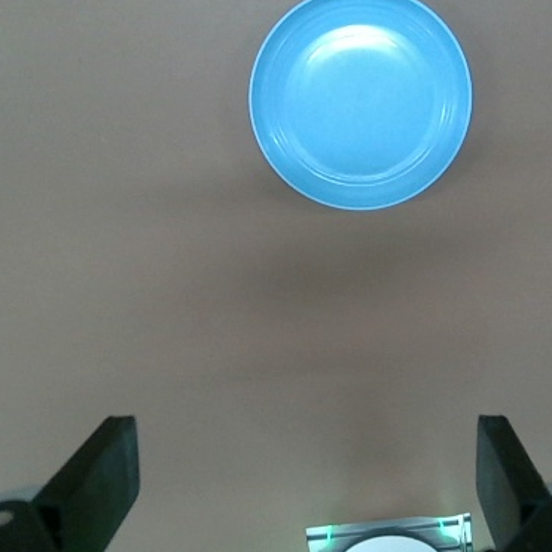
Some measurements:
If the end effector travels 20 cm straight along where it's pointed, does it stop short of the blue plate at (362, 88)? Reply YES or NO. YES.
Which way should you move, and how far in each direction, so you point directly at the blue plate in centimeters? Right: 2.5 cm; up: 14.1 cm.
